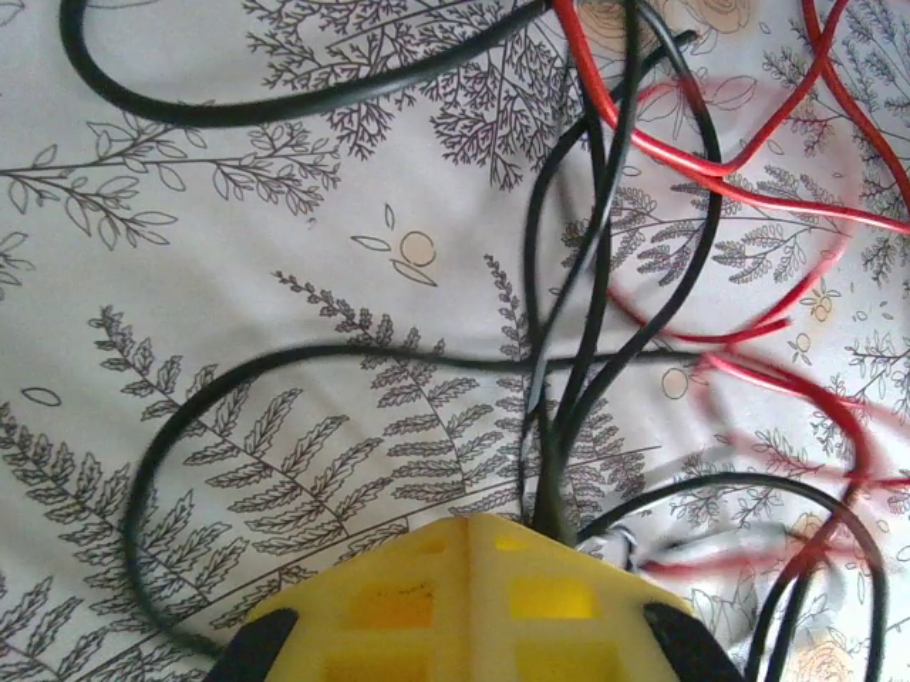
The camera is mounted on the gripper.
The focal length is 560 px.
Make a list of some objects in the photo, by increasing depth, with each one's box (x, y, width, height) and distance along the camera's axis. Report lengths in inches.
- red cable: [553, 0, 357, 233]; 5.7 in
- red cable: [647, 348, 226, 229]; 5.9 in
- red cable: [702, 359, 208, 130]; 5.9 in
- red cable: [607, 233, 245, 111]; 6.0 in
- red cable: [801, 0, 109, 206]; 6.9 in

